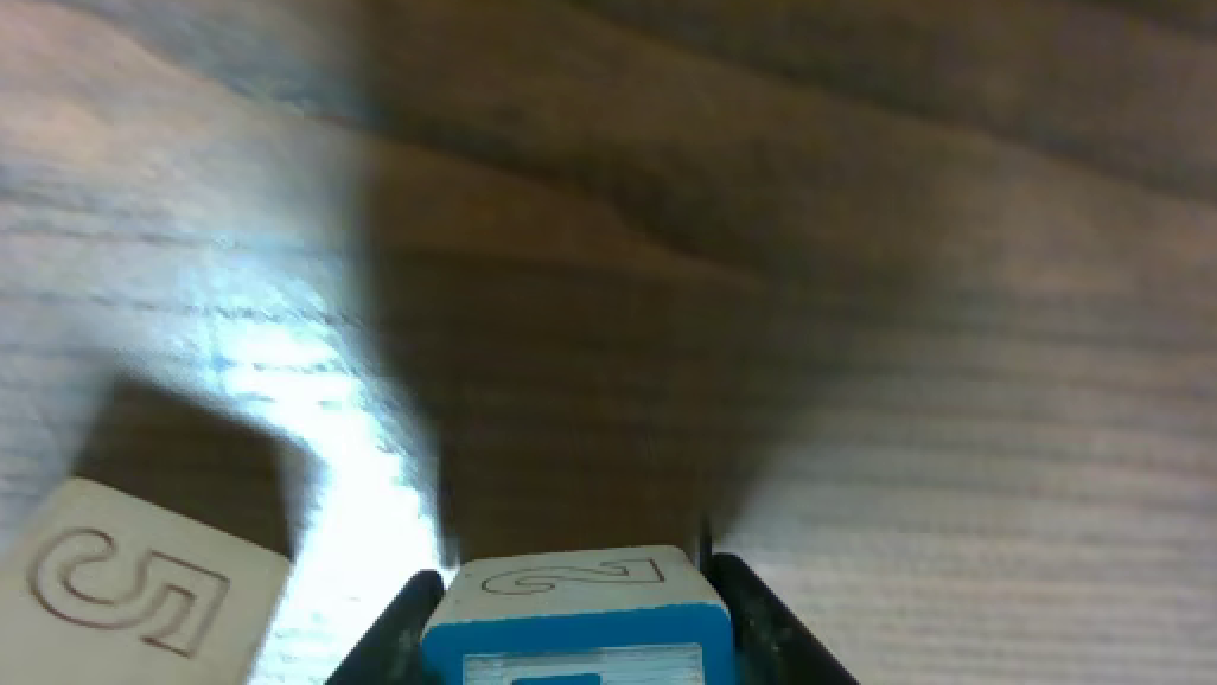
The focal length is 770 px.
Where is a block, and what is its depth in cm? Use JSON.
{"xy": [577, 638], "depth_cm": 7.4}
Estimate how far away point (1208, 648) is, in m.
0.116
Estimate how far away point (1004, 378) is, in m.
0.094
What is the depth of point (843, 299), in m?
0.089
